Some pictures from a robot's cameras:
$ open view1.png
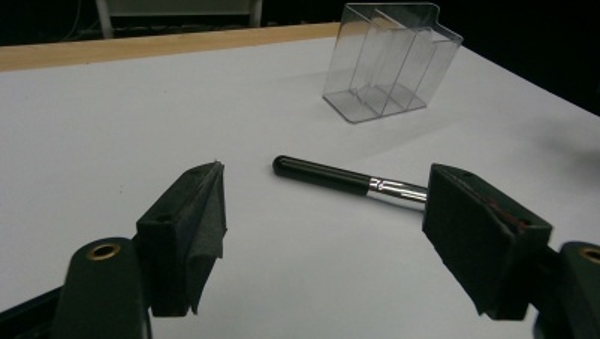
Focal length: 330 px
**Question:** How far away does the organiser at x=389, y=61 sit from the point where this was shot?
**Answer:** About 30.6 centimetres from the camera.

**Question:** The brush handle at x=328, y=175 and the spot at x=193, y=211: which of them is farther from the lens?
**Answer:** The brush handle at x=328, y=175, I'd say.

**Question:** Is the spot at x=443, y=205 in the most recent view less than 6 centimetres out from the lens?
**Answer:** No

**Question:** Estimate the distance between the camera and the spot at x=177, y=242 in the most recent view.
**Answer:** I'd say 6.7 centimetres.

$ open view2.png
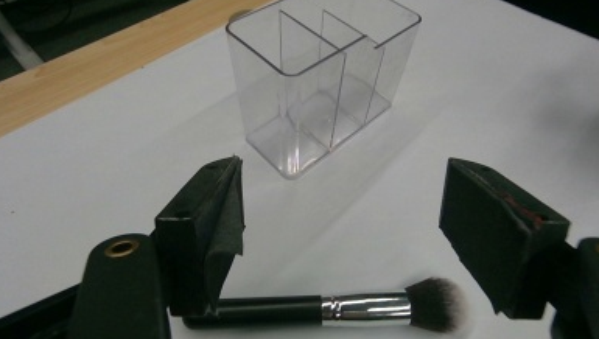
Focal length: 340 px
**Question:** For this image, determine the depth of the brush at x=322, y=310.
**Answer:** The camera is 19.1 centimetres from the brush at x=322, y=310.

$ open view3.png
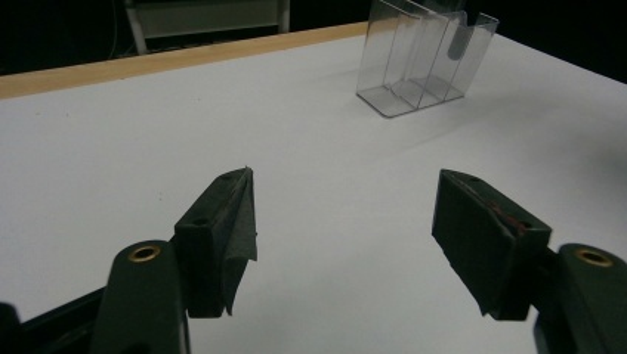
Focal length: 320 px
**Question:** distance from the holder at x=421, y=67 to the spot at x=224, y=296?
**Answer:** Roughly 29.3 centimetres in a straight line.

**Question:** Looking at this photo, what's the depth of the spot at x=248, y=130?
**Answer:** Its depth is about 29.6 centimetres.

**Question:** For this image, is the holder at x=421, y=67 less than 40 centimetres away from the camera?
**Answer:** Yes

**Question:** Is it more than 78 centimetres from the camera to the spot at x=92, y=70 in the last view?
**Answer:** No

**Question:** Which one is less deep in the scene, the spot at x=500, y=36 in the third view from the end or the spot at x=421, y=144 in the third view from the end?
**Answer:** The nearer one is the spot at x=421, y=144 in the third view from the end.

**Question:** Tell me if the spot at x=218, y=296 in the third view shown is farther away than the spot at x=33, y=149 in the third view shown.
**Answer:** No

